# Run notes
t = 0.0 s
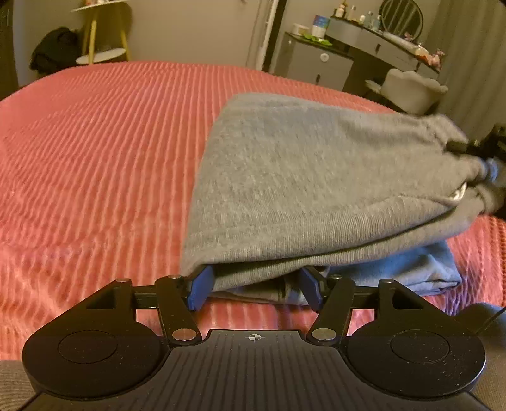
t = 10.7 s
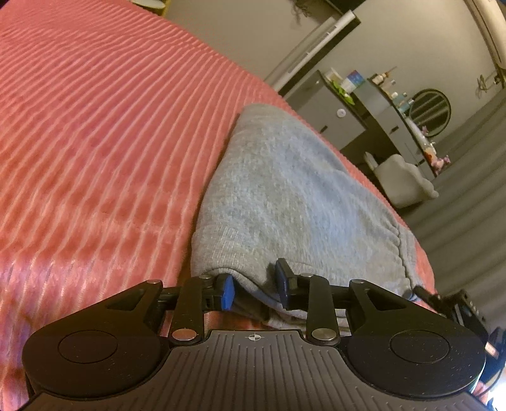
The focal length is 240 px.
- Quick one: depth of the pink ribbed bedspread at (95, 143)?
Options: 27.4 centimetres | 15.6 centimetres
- 15.6 centimetres
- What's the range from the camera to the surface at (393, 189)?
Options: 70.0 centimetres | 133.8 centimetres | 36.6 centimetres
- 133.8 centimetres
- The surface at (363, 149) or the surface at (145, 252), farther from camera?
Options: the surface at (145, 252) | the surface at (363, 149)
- the surface at (363, 149)
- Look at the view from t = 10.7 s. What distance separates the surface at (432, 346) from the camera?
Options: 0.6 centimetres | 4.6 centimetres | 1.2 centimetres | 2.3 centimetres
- 4.6 centimetres
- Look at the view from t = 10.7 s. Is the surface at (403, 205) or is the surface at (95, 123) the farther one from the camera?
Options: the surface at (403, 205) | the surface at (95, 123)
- the surface at (403, 205)
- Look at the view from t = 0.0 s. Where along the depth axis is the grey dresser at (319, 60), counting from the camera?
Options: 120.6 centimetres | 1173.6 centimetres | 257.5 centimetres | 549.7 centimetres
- 120.6 centimetres
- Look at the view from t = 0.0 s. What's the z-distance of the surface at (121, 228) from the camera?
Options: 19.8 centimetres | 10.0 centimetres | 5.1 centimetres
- 19.8 centimetres
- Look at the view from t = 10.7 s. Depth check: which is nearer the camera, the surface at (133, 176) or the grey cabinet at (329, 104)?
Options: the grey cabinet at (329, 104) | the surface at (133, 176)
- the surface at (133, 176)
